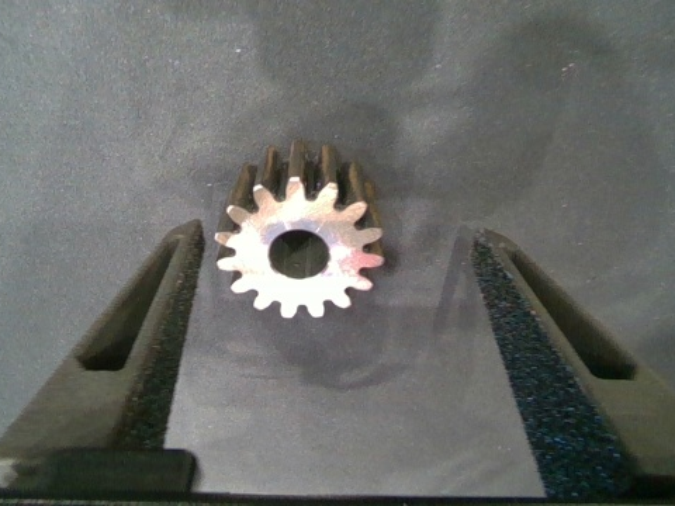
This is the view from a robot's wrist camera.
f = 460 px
The smaller gear near column 300, row 253: more than 0.077 m from the lens or not?
(A) No
(B) Yes
(B) Yes
The spot at column 592, row 388 nearer to the lens than the spot at column 550, row 167?
(A) No
(B) Yes
(B) Yes
How far away from the viewer does the spot at column 404, row 103 sit?
(A) 0.12 m
(B) 0.06 m
(A) 0.12 m
Is it the spot at column 310, row 156 or the spot at column 530, row 381 that's farther from the camera?
(A) the spot at column 310, row 156
(B) the spot at column 530, row 381
(A) the spot at column 310, row 156
Give the depth of the spot at column 267, row 436 relative to the camera.
(A) 0.19 m
(B) 0.68 m
(C) 0.36 m
(A) 0.19 m
I'd like the distance from the camera to the spot at column 45, row 243.
(A) 0.08 m
(B) 0.13 m
(B) 0.13 m
